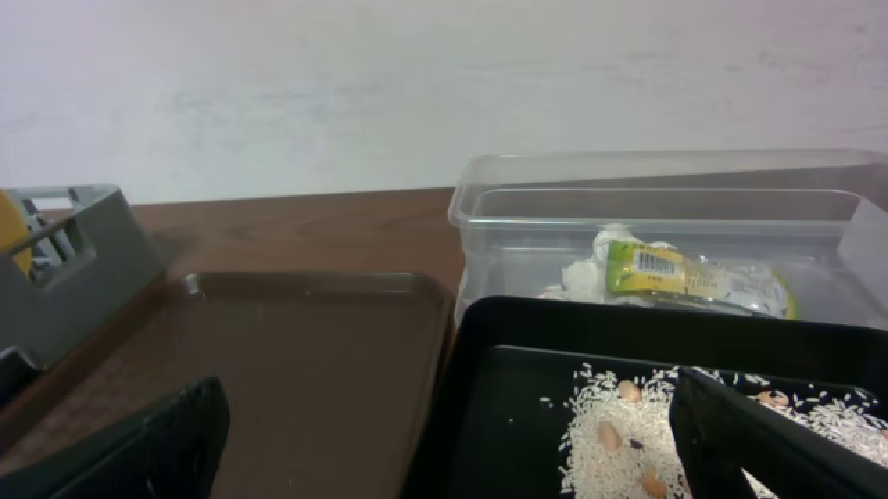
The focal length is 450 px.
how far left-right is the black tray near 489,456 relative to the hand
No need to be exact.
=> I'd say 28 mm right.
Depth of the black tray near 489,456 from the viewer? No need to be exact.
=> About 266 mm.
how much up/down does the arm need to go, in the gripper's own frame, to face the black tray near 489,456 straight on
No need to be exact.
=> Jog 152 mm down.
